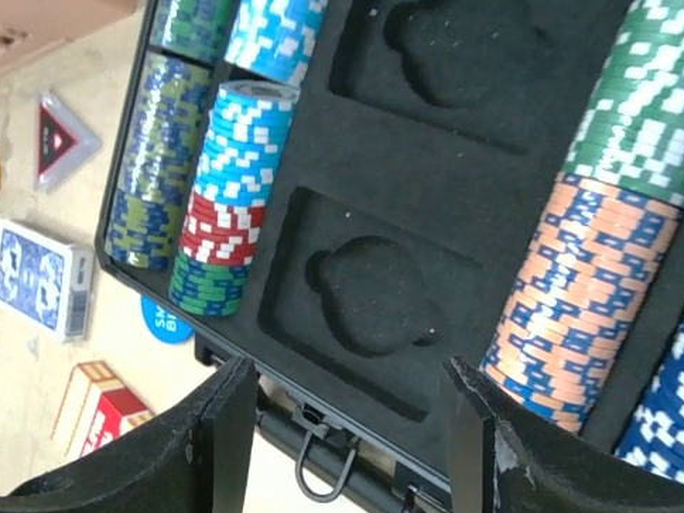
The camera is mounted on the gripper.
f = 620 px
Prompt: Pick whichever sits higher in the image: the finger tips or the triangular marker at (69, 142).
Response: the triangular marker at (69, 142)

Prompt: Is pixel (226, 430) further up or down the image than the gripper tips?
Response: down

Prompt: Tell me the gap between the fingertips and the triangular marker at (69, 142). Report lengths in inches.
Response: 13.6in

